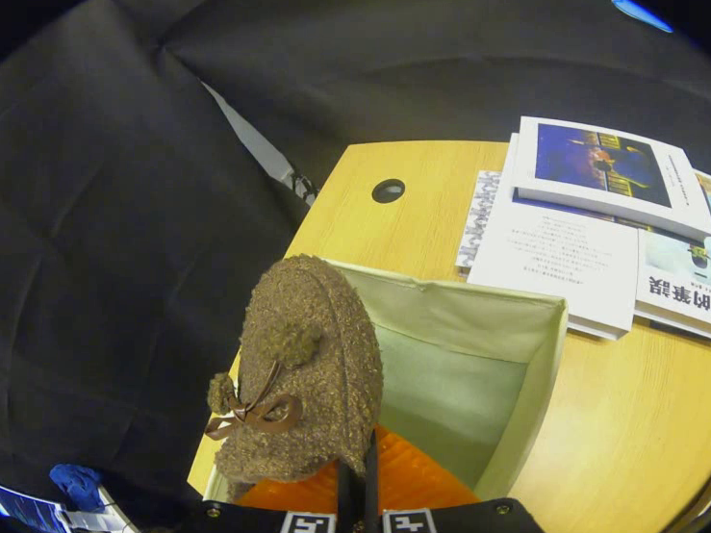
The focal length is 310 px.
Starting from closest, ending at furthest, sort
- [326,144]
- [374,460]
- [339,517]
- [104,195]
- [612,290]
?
1. [339,517]
2. [374,460]
3. [612,290]
4. [104,195]
5. [326,144]

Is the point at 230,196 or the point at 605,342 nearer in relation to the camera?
the point at 605,342

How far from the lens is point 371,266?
46.1cm

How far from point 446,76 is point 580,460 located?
64.5cm

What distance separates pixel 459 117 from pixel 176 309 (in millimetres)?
824

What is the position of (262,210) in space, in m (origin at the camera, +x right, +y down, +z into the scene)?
(-0.265, -0.190, 0.867)

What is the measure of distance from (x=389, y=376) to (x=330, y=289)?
8.98 inches

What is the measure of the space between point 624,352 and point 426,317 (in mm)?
233

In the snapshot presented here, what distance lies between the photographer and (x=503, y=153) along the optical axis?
0.48m

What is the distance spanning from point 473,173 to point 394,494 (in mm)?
512

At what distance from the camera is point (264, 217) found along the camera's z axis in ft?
2.88

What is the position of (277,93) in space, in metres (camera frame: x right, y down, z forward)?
(-0.178, -0.466, 0.616)

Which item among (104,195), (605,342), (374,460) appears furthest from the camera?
(104,195)

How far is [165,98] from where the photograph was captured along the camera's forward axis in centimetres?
56.1

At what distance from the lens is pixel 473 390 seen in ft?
0.90

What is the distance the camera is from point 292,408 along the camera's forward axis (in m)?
0.10

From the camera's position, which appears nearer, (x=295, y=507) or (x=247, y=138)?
(x=295, y=507)

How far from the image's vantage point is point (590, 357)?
0.826ft

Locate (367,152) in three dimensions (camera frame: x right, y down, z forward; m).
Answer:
(0.023, -0.279, 0.632)

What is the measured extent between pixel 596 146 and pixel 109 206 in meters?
0.88

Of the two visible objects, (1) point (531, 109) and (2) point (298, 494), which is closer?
(2) point (298, 494)

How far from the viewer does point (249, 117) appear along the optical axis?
73.7 cm

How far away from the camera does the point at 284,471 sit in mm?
85
